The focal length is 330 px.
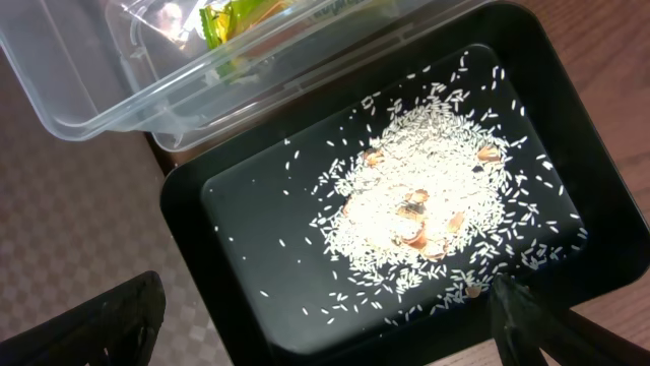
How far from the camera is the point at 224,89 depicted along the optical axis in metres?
0.227

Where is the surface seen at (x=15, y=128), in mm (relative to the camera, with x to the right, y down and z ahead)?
(-274, -47, 292)

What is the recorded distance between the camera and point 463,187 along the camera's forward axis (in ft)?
0.768

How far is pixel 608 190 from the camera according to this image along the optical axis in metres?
0.197

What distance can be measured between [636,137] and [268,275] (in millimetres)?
278

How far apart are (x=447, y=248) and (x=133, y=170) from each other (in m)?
0.259

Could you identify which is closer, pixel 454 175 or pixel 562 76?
pixel 562 76

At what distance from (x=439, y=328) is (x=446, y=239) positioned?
0.063 metres

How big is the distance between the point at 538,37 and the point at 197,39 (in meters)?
0.237

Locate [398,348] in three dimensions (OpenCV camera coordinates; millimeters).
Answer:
(55, 119, 234)

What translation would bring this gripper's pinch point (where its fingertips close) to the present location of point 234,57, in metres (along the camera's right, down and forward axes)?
(-0.043, -0.096, 0.067)

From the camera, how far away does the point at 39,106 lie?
17.2cm

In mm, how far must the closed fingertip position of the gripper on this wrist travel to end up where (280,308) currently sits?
178

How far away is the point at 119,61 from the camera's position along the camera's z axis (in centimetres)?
26.1

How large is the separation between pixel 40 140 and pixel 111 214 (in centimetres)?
9.4

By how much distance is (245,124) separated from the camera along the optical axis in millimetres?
256

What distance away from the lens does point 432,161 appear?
23.7 cm

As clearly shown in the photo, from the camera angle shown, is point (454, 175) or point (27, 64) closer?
point (27, 64)

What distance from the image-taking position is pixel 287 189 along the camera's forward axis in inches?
9.99

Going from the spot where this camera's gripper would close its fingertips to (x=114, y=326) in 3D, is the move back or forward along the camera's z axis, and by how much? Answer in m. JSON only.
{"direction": "back", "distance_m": 0.021}

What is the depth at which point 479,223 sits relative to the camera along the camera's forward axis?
234 millimetres

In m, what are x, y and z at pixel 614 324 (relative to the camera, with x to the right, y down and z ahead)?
(0.204, 0.100, 0.228)

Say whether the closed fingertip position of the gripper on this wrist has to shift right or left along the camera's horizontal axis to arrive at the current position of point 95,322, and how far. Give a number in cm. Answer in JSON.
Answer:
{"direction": "left", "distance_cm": 4.8}

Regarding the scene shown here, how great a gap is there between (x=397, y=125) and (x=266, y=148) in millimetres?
100
